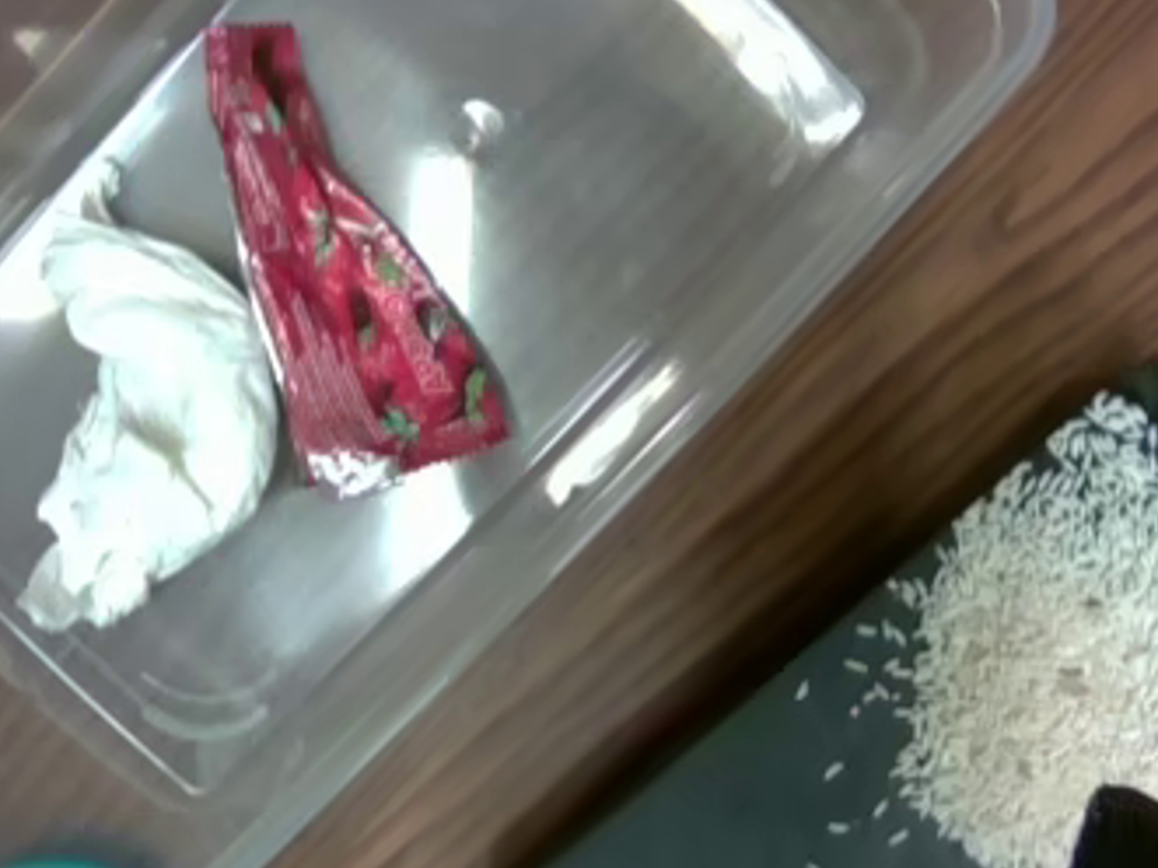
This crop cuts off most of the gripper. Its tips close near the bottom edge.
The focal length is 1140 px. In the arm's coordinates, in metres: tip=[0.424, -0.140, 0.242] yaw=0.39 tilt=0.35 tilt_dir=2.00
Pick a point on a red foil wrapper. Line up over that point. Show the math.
Red foil wrapper: pixel (397, 411)
Going straight down, the gripper lands at: (535, 538)
Offset right in the picture: about -0.039 m
Offset up in the picture: about 0.024 m
Picture right, in the arm's axes = (cos(yaw), sin(yaw)) = (cos(0.39), sin(0.39)) = (0.925, 0.380)
Picture up, in the arm's axes = (-sin(yaw), cos(yaw)) = (-0.380, 0.925)
Move = offset right * picture right + offset up * picture up = -0.039 * (0.925, 0.380) + 0.024 * (-0.380, 0.925) = (-0.045, 0.007) m
New position = tip + move = (0.424, -0.140) + (-0.045, 0.007) = (0.379, -0.133) m
Length of the move = sqrt((-0.045)^2 + 0.007^2) = 0.046 m
Lined up before the move (within 0.02 m)? 0.046 >= 0.02, so no
